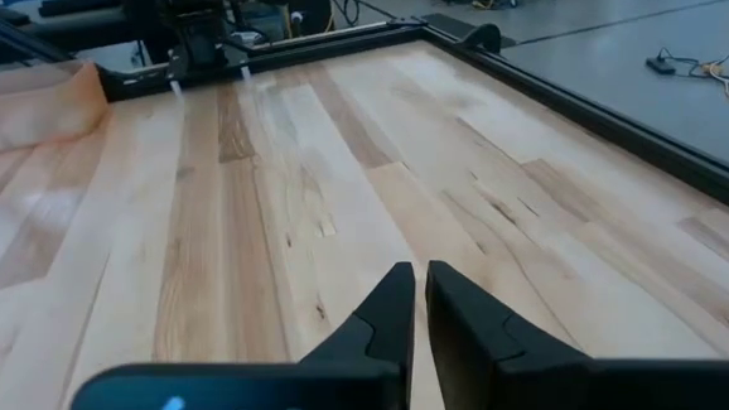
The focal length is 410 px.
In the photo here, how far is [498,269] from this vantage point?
0.27m

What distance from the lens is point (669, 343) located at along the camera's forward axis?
0.21m

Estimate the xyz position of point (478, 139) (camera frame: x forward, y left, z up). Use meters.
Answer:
(0.410, -0.116, 0.066)

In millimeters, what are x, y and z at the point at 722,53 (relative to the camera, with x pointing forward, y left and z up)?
(2793, -2543, 1077)

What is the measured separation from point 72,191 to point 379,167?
314 mm

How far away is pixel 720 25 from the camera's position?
3.24 m

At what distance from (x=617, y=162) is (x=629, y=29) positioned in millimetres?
4043

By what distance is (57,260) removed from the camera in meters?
0.33

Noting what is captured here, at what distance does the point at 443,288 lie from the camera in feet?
0.28

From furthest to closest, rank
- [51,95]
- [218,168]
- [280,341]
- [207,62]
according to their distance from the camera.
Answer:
1. [207,62]
2. [51,95]
3. [218,168]
4. [280,341]

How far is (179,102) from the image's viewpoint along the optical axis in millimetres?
602

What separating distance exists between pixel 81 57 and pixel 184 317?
0.97m

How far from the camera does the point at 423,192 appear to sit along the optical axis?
348 millimetres

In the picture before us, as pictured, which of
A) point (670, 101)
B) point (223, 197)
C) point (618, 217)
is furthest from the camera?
point (670, 101)

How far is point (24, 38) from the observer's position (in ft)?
1.87

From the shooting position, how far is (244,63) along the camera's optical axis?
0.67 metres

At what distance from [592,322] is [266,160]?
0.32m

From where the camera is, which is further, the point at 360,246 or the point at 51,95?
the point at 51,95

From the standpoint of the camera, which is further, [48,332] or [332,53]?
[332,53]

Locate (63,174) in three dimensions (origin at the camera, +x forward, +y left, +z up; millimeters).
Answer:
(455, 328, 33)

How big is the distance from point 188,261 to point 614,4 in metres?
5.17

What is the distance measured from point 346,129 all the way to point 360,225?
0.18 m
